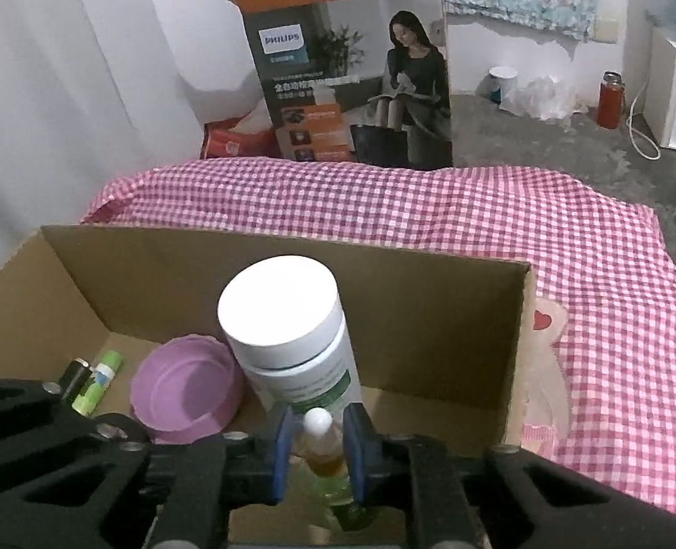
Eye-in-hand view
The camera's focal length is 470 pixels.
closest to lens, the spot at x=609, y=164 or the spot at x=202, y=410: spot at x=202, y=410
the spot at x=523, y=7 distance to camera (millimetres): 1279
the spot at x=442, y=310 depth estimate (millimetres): 201
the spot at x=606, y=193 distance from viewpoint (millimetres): 1080
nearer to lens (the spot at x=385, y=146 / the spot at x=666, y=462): spot at x=666, y=462
